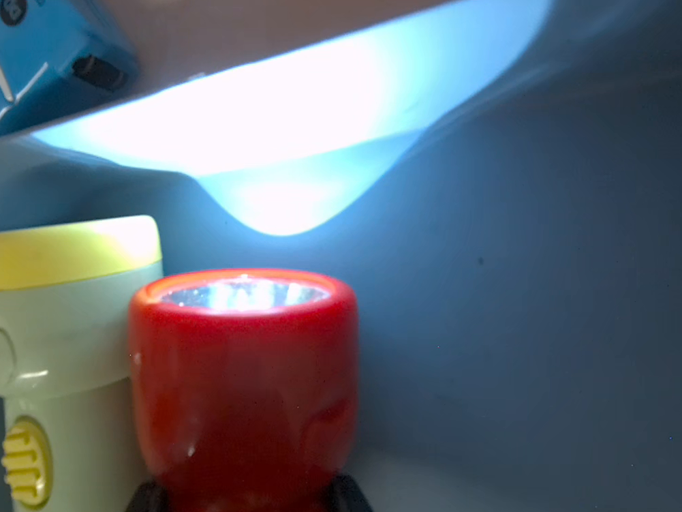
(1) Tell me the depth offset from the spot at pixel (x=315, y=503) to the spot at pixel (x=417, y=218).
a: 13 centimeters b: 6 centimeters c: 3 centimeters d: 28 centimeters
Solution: c
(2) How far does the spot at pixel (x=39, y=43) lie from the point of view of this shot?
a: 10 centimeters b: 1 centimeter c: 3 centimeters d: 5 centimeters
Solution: a
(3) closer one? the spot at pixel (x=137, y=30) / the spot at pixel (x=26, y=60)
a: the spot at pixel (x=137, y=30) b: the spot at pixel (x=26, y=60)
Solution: b
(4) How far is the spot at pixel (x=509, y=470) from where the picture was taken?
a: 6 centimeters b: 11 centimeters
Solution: b
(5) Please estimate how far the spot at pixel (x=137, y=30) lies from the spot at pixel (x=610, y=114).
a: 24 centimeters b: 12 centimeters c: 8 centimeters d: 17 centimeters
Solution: b
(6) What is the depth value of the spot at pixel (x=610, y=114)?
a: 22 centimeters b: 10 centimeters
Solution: b
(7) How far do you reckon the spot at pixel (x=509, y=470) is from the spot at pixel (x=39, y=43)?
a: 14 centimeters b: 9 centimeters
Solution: a
